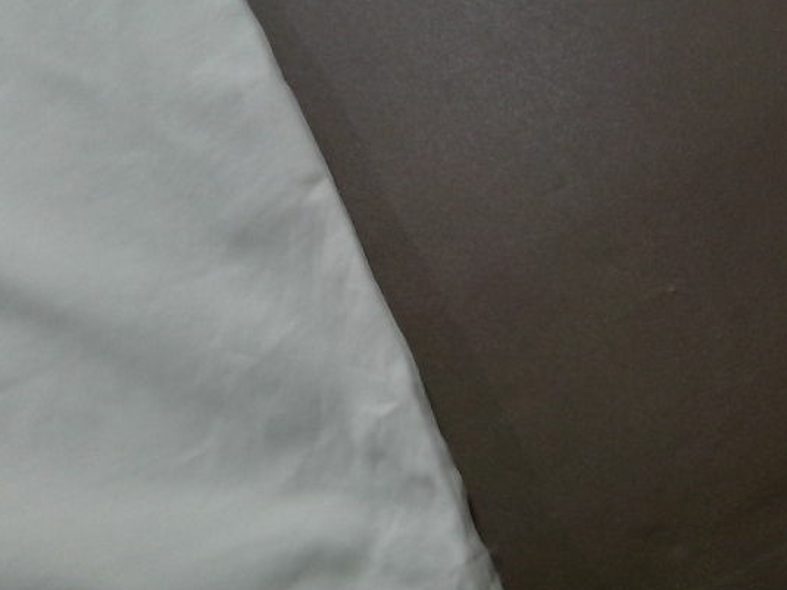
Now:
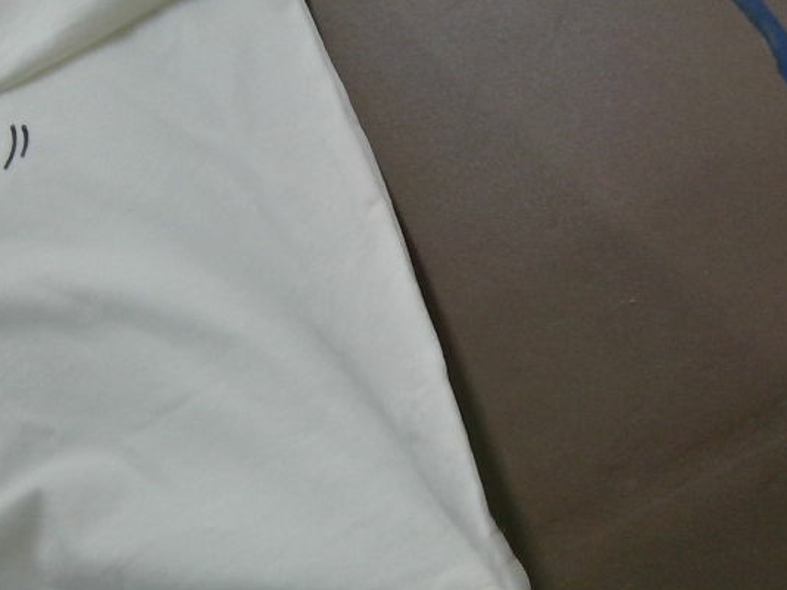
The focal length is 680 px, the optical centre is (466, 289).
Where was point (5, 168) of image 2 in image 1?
out of view
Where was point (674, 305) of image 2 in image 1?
[733, 294]
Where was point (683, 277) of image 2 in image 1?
[744, 255]
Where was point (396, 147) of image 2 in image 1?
[345, 86]
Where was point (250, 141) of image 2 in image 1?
[146, 79]
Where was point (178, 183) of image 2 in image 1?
[44, 133]
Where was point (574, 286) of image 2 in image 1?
[591, 268]
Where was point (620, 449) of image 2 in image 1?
[663, 501]
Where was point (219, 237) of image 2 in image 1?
[95, 204]
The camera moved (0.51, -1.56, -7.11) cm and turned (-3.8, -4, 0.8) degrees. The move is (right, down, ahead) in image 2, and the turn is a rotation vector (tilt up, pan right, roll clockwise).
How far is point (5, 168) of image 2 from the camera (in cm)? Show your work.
In image 1: out of view, so can't triangulate
Estimated depth ≈ 30.7 cm
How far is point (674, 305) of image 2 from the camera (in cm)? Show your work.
In image 1: (733, 294)
Lens distortion: small
Without the rotation = (733, 294) rotated by (3.8, 4, -0.8) degrees = (790, 244)
Disparity in x = 790 - 674 = 116 px
Pixels from centre = 790 - 466 = 324 px
Depth = (focal length × move right - pixels from centre × move ahead) / disparity = (680 × 0.51 - 324 × (-7.11)) / 116 = (346.8 - (-2303.64)) / 116 = 2650.44 / 116 = 22.8 cm
